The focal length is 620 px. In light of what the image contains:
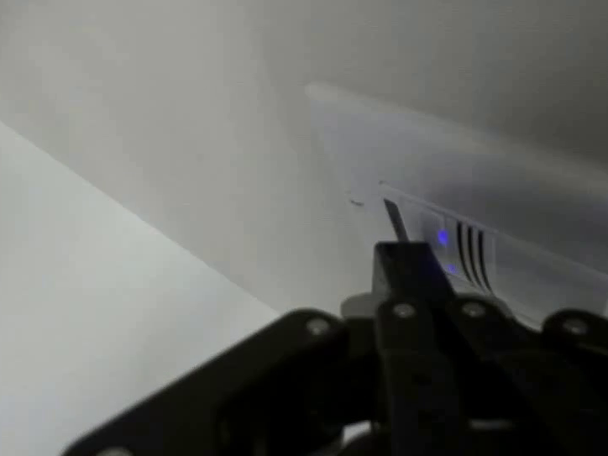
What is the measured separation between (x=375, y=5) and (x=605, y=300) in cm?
8.0

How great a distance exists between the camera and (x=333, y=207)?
21.2cm

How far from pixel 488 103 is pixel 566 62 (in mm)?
21

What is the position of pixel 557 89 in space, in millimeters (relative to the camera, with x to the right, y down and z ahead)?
(46, -25, 112)

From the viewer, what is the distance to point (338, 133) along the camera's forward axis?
0.170 meters

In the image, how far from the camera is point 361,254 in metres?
0.222

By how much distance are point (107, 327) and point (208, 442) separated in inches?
13.24

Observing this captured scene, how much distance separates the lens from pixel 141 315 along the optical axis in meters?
0.404

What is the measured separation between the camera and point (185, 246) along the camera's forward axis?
16.65 inches

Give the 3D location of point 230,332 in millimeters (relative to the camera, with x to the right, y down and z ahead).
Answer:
(-45, 64, 377)

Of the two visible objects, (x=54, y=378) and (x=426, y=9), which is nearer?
(x=426, y=9)

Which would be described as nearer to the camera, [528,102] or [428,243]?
[528,102]

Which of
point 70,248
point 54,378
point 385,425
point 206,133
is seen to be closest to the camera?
point 385,425

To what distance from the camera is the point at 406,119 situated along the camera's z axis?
0.145m

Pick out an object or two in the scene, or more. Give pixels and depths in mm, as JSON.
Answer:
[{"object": "long panel", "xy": [543, 274], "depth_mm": 144}, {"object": "linkage", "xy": [284, 381], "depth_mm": 108}, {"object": "wall", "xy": [502, 20], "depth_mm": 110}, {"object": "light switch", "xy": [552, 239], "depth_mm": 134}]

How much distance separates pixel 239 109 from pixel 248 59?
30mm

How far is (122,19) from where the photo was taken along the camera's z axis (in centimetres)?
22.9

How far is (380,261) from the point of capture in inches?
6.25
